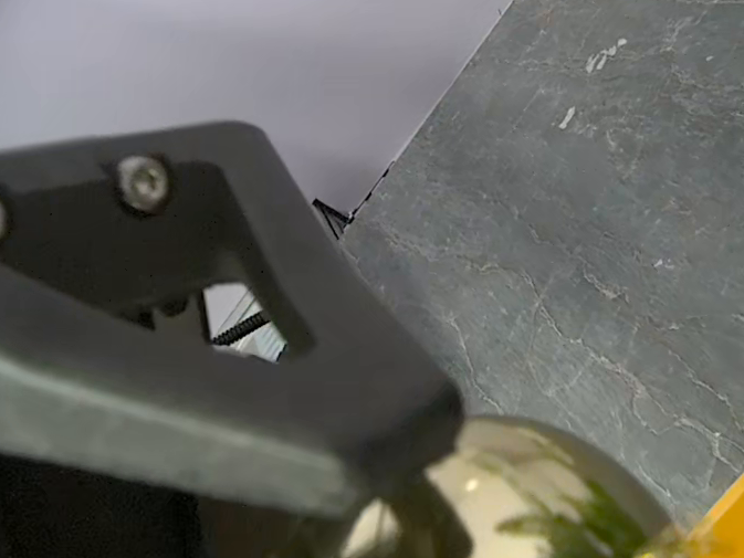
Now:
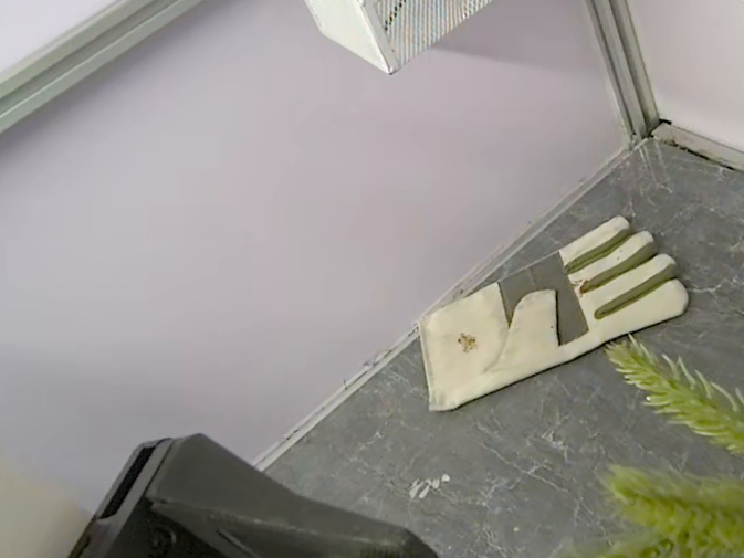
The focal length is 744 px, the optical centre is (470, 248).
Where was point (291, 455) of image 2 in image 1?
[461, 83]
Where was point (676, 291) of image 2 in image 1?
out of view
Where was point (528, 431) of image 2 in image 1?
out of view
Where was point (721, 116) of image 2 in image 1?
out of view
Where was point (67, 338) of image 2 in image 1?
[214, 2]
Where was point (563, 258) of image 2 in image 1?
out of view
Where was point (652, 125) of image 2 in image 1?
out of view
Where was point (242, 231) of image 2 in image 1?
out of view
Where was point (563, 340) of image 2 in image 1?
out of view
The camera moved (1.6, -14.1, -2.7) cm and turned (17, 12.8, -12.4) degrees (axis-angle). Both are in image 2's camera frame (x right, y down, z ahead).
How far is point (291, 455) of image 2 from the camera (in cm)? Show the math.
Same point in image 1: (461, 83)
Lens distortion: small, but non-square pixels can throw off triangulation
Estimated depth ≈ 72.6 cm
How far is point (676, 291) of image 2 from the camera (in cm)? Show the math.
Same point in image 1: out of view, so can't triangulate
Estimated depth ≈ 67.1 cm
